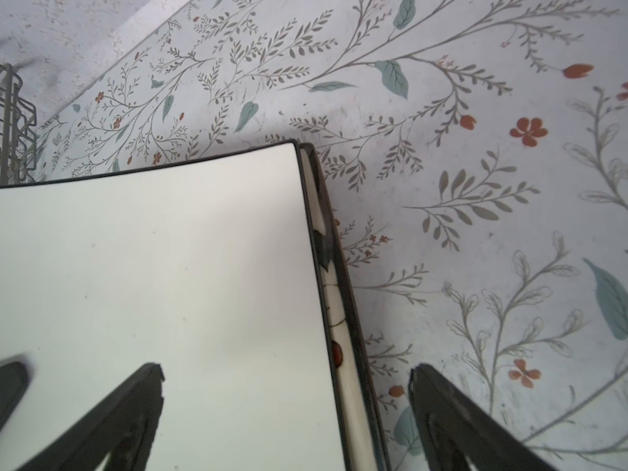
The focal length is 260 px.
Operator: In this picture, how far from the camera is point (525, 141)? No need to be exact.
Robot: 17 centimetres.
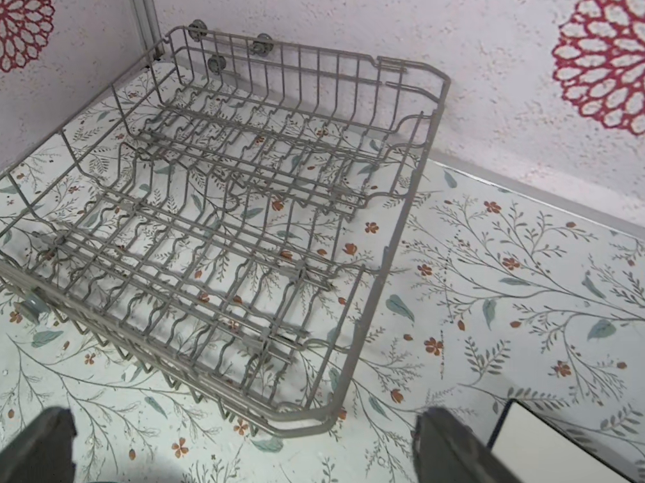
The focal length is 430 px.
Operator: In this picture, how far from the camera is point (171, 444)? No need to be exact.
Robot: 38 centimetres.
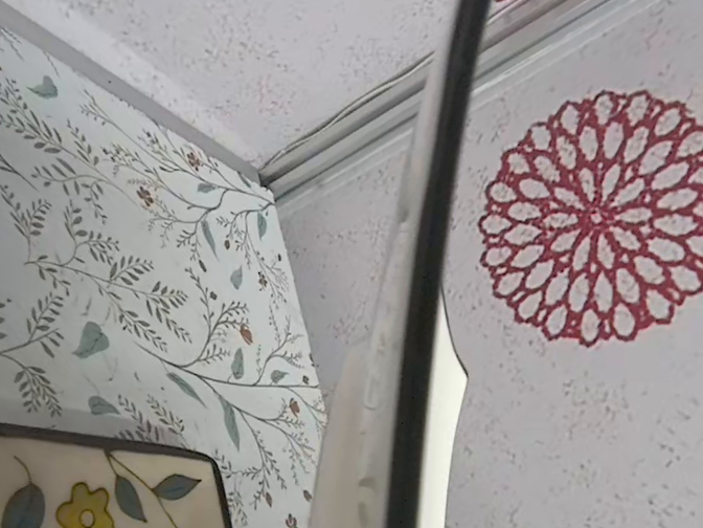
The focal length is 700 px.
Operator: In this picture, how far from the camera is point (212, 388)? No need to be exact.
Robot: 50 centimetres.
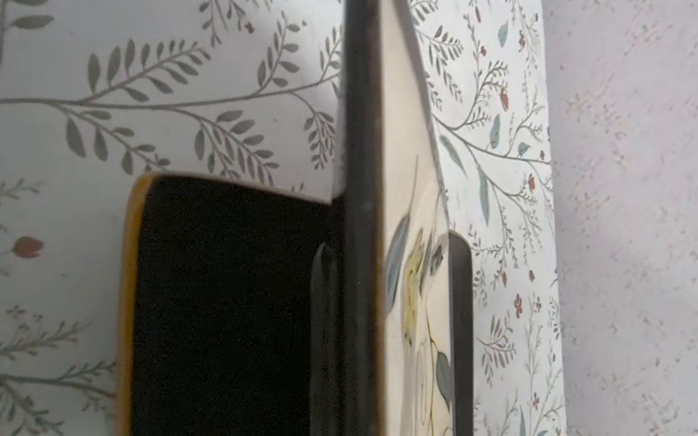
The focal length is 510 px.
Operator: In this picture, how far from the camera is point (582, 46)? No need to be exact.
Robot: 54 centimetres.
